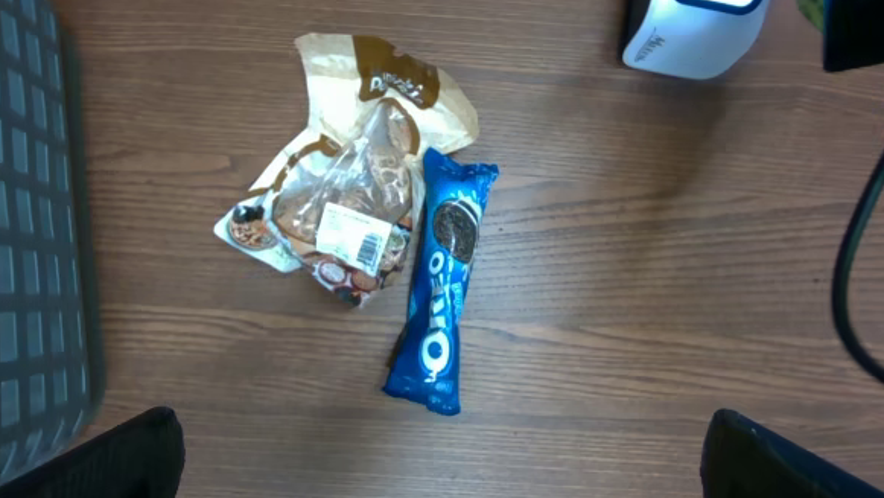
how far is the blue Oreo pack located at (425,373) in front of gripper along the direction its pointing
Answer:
21.7 cm
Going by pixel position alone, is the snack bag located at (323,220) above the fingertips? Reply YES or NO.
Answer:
YES
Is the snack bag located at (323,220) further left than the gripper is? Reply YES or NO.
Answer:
YES
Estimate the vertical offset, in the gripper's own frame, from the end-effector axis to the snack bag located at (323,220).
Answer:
down 5.5 cm
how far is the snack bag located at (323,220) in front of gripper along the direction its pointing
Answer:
25.4 cm
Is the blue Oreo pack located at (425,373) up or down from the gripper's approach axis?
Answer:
down
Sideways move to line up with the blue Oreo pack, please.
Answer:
left 0.8 cm
